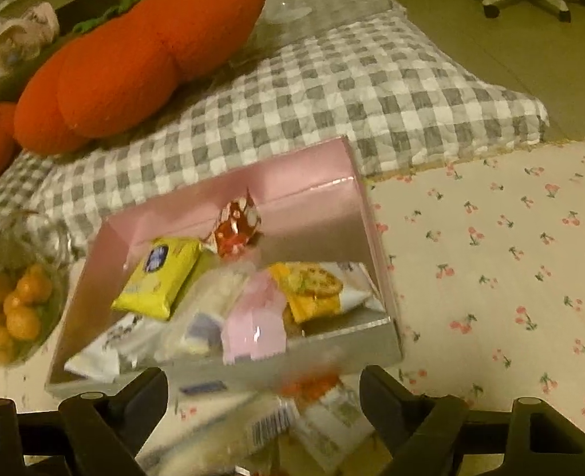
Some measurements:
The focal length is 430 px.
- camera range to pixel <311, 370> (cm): 24
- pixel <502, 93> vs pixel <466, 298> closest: pixel <466, 298>
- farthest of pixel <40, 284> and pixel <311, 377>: pixel <40, 284>
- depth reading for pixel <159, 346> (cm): 27
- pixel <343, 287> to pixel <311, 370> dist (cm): 5
